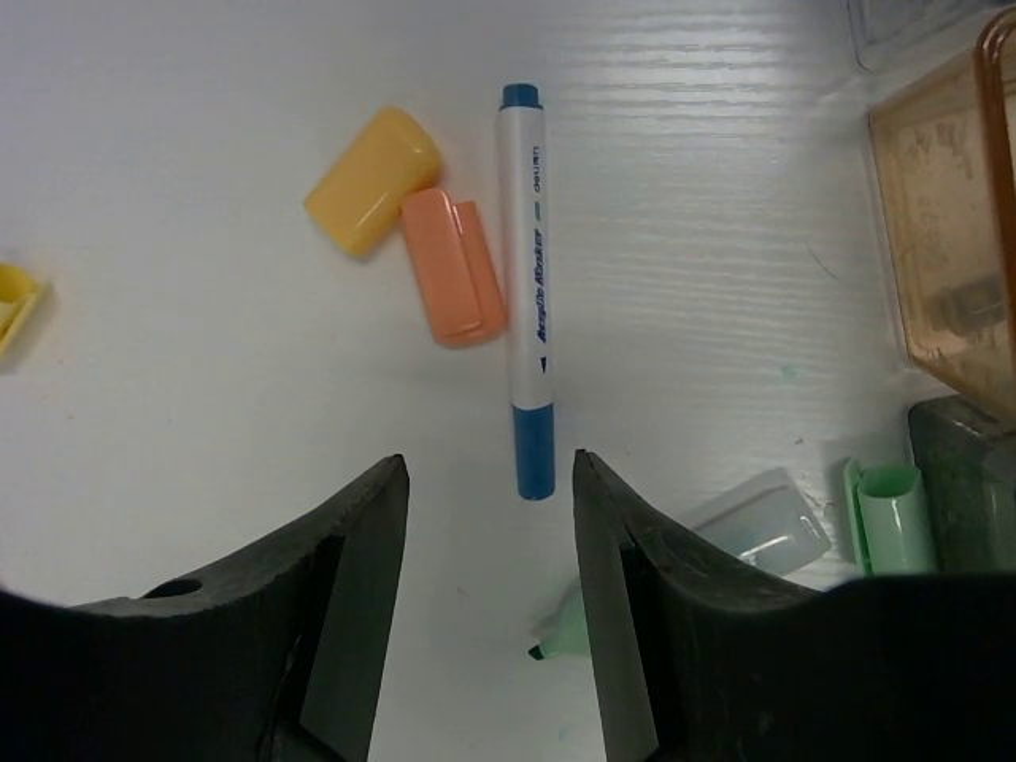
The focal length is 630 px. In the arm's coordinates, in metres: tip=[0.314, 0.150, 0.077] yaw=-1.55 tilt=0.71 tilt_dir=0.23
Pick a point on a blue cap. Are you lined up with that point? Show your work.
Blue cap: pixel (534, 424)
Going straight down, the gripper lands at: (523, 418)
Offset right in the picture ≈ 0.004 m
Offset up in the picture ≈ -0.002 m
Picture right, in the arm's axes = (cos(yaw), sin(yaw)) = (cos(-1.55), sin(-1.55)) = (0.021, -1.000)
Picture up, in the arm's axes = (-sin(yaw), cos(yaw)) = (1.000, 0.021)
Move = offset right * picture right + offset up * picture up = 0.004 * (0.021, -1.000) + (-0.002) * (1.000, 0.021) = (-0.002, -0.004) m
Target = tip + move = (0.314, 0.150) + (-0.002, -0.004) = (0.312, 0.146) m
Distance to move = sqrt((-0.002)^2 + (-0.004)^2) = 0.004 m
Lined up (within 0.02 m)? 0.004 < 0.02, so yes
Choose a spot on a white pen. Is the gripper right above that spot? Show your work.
White pen: pixel (519, 118)
Going straight down, the gripper lands at: (523, 418)
Offset right in the picture ≈ 0.001 m
Offset up in the picture ≈ 0.088 m
Picture right, in the arm's axes = (cos(yaw), sin(yaw)) = (cos(-1.55), sin(-1.55)) = (0.021, -1.000)
Picture up, in the arm's axes = (-sin(yaw), cos(yaw)) = (1.000, 0.021)
Move = offset right * picture right + offset up * picture up = 0.001 * (0.021, -1.000) + 0.088 * (1.000, 0.021) = (0.088, 0.001) m
Target = tip + move = (0.314, 0.150) + (0.088, 0.001) = (0.402, 0.151) m
Distance to move = sqrt(0.088^2 + 0.001^2) = 0.088 m
Lined up (within 0.02 m)? 0.088 >= 0.02, so no
